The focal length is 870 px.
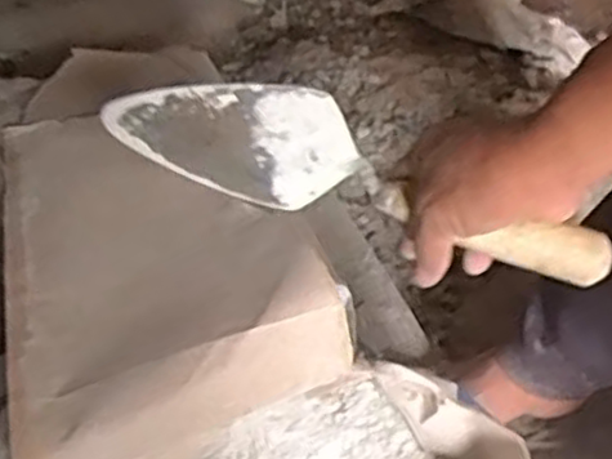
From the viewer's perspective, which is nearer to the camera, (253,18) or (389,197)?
(389,197)

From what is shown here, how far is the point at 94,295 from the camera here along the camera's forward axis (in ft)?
1.902

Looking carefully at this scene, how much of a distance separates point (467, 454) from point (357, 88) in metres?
0.567

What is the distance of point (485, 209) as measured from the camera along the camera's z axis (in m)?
0.478

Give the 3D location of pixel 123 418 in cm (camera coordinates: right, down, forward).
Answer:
(-10.7, 11.1, 50.4)

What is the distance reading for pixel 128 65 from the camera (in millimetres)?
862

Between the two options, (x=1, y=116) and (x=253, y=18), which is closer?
(x=1, y=116)

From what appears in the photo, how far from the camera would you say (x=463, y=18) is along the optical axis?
1.135 meters

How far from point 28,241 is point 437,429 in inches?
12.48

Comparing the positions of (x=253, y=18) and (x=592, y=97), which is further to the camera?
(x=253, y=18)

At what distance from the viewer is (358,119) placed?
105.3cm

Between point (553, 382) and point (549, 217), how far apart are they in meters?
0.318

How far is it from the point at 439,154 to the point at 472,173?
0.024m

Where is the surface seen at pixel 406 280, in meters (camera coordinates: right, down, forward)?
(0.111, 0.056, 0.965)

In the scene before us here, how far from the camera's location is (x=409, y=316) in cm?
88.4

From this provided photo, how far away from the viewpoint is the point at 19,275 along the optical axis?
58.7 centimetres

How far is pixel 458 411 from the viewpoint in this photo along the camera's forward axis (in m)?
0.575

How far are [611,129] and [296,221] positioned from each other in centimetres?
21.3

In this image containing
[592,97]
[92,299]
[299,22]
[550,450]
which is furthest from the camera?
[299,22]

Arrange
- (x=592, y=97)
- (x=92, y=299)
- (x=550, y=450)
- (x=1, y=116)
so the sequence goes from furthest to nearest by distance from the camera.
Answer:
(x=550, y=450) > (x=1, y=116) > (x=92, y=299) > (x=592, y=97)

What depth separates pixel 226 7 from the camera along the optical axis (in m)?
1.222

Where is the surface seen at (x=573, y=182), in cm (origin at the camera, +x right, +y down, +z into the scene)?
(14.2, -2.5, 46.6)

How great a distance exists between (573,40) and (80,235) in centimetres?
71.5
